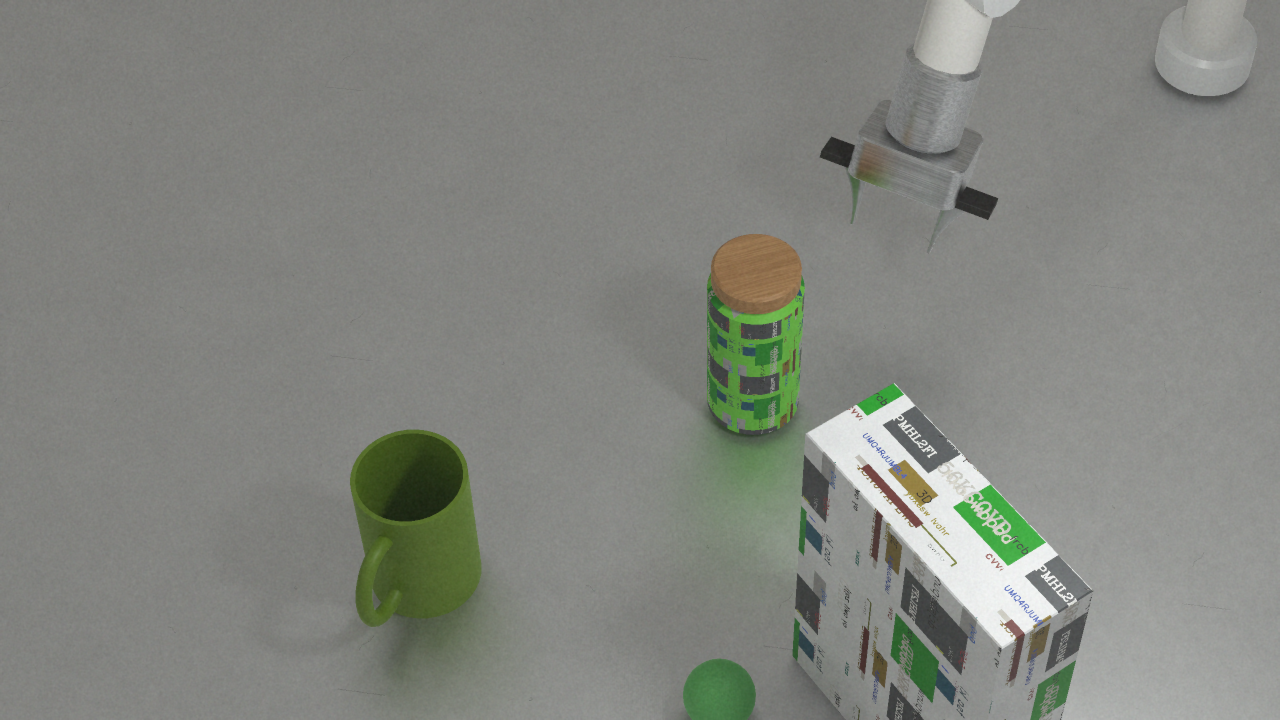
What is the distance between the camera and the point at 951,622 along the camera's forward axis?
3.696ft

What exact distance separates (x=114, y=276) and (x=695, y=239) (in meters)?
0.405

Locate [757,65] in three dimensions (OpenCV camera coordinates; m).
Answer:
(0.088, -0.220, 1.669)

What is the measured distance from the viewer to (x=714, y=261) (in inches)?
53.80

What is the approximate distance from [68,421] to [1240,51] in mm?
865

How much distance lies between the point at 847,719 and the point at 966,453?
0.703ft

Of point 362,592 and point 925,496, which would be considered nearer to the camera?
point 925,496

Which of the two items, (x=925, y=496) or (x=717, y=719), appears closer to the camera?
(x=925, y=496)

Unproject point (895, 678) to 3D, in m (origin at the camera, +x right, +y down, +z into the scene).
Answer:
(0.140, 0.175, 1.226)

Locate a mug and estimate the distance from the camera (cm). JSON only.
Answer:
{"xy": [417, 551], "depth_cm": 131.7}

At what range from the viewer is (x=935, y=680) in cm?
117.9

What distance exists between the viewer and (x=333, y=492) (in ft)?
4.708

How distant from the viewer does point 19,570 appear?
55.25 inches

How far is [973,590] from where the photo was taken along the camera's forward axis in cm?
111.1

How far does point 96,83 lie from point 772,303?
60.9 centimetres

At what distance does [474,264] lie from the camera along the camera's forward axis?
155.3cm

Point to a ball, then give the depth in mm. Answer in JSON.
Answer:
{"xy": [719, 691], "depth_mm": 1291}

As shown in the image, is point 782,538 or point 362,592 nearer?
point 362,592

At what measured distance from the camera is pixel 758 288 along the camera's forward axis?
4.436ft
